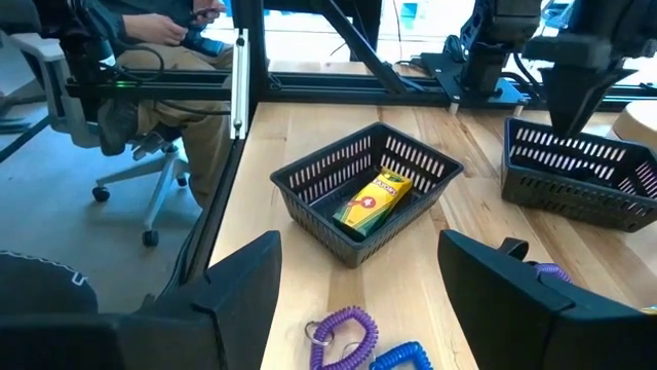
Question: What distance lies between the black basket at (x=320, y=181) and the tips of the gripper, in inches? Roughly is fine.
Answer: 9 inches

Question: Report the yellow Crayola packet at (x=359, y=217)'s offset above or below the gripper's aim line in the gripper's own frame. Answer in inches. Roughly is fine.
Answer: Down: 3 inches

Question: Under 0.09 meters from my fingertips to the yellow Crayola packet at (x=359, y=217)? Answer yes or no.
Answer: No

